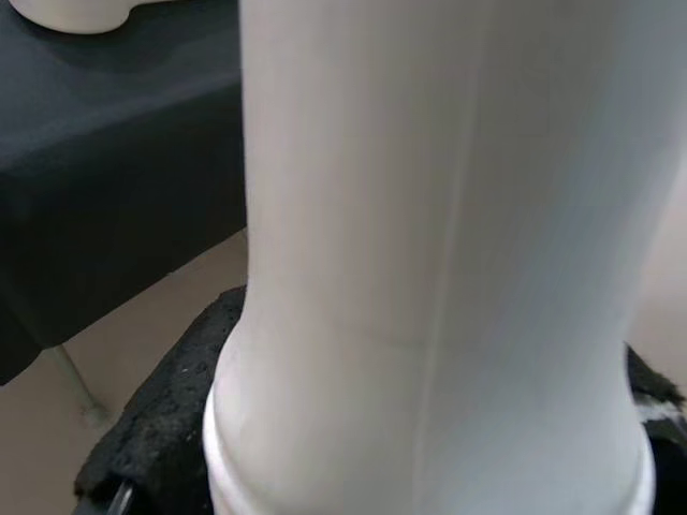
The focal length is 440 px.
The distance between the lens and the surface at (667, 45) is 2.0 inches.
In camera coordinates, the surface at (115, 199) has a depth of 8.3 inches.
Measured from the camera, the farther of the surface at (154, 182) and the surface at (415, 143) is the surface at (154, 182).
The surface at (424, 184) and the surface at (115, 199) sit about 8.0 inches from each other.
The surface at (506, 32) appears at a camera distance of 1.7 inches.
